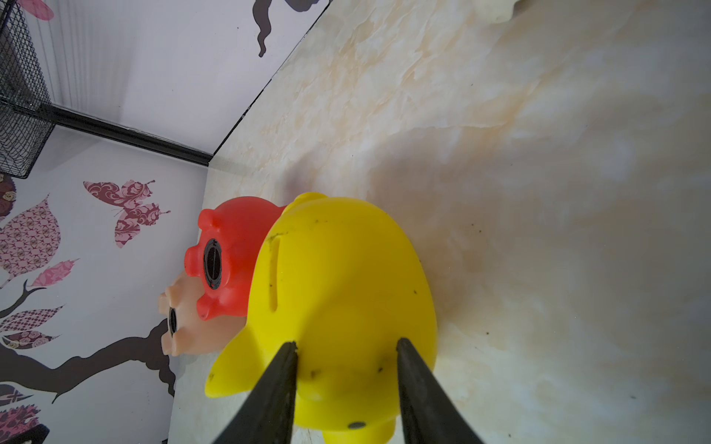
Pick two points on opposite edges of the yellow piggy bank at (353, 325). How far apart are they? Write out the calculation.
Physical size: about 9.2 cm
Opposite edges: (252, 284), (435, 359)
Size in pixels = sqrt((435 - 252)^2 + (359 - 284)^2) = 198 px
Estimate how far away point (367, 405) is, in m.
0.093
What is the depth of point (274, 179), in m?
0.388
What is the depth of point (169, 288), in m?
0.310
